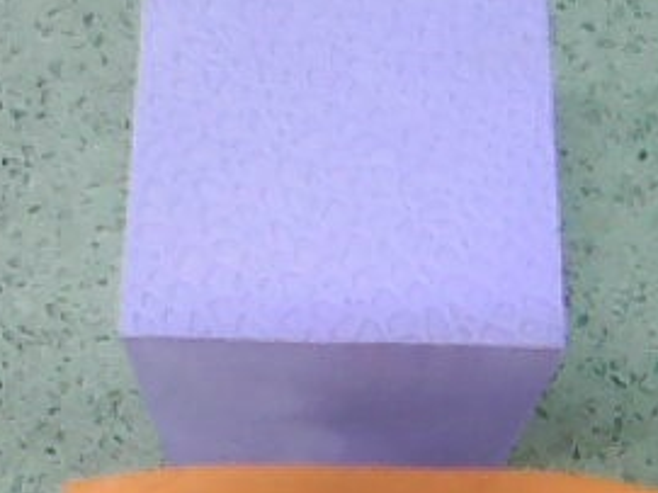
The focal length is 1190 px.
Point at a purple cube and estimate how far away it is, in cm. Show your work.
Position in the image: (348, 287)
Opposite edges: (131, 213), (558, 217)
Span in the image = √((558 − 131)² + (217 − 213)²) = 427 px
Physical span ≈ 5.9 cm
Distance = focal length × physical span ÷ span in the image = 1190 × 5.9 ÷ 427 = 16.4 cm
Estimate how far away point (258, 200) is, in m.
0.17
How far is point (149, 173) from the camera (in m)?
0.17
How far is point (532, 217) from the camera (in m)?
0.17
